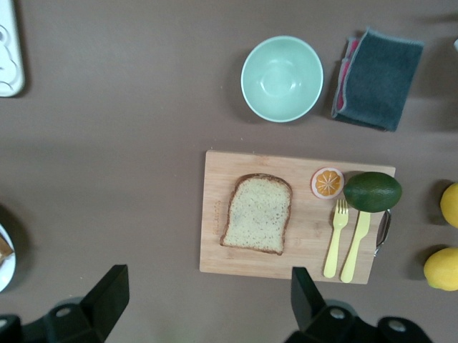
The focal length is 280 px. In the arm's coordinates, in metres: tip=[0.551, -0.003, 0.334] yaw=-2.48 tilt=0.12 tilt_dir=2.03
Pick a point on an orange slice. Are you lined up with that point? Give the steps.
Orange slice: at (328, 181)
Where the gripper would land: (227, 163)
Gap right in the image ~ 0.174 m
Gap up in the image ~ -0.033 m
Image right, in the arm's axes = (cos(yaw), sin(yaw)) = (cos(-2.48), sin(-2.48)) = (-0.789, -0.614)
Image up, in the arm's axes = (-sin(yaw), cos(yaw)) = (0.614, -0.789)
Move = gap right * image right + gap up * image up = 0.174 * (-0.789, -0.614) + (-0.033) * (0.614, -0.789) = (-0.158, -0.081) m
New position = tip + move = (0.551, -0.003) + (-0.158, -0.081) = (0.393, -0.084) m
Length of the move = sqrt((-0.158)**2 + (-0.081)**2) = 0.178 m
Lined up (within 0.02 m)? 0.178 >= 0.02, so no
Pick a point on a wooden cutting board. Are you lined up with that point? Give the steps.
Wooden cutting board: at (309, 230)
Where the gripper would land: (227, 163)
Gap right in the image ~ 0.150 m
Gap up in the image ~ -0.127 m
Image right, in the arm's axes = (cos(yaw), sin(yaw)) = (cos(-2.48), sin(-2.48)) = (-0.789, -0.614)
Image up, in the arm's axes = (-sin(yaw), cos(yaw)) = (0.614, -0.789)
Move = gap right * image right + gap up * image up = 0.150 * (-0.789, -0.614) + (-0.127) * (0.614, -0.789) = (-0.196, 0.008) m
New position = tip + move = (0.551, -0.003) + (-0.196, 0.008) = (0.355, 0.005) m
Length of the move = sqrt((-0.196)**2 + 0.008**2) = 0.196 m
Lined up (within 0.02 m)? 0.196 >= 0.02, so no
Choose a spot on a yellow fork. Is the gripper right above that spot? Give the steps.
Yellow fork: at (340, 214)
Where the gripper would land: (227, 163)
Gap right in the image ~ 0.199 m
Gap up in the image ~ -0.091 m
Image right, in the arm's axes = (cos(yaw), sin(yaw)) = (cos(-2.48), sin(-2.48)) = (-0.789, -0.614)
Image up, in the arm's axes = (-sin(yaw), cos(yaw)) = (0.614, -0.789)
Move = gap right * image right + gap up * image up = 0.199 * (-0.789, -0.614) + (-0.091) * (0.614, -0.789) = (-0.213, -0.050) m
New position = tip + move = (0.551, -0.003) + (-0.213, -0.050) = (0.338, -0.053) m
Length of the move = sqrt((-0.213)**2 + (-0.050)**2) = 0.219 m
Lined up (within 0.02 m)? 0.219 >= 0.02, so no
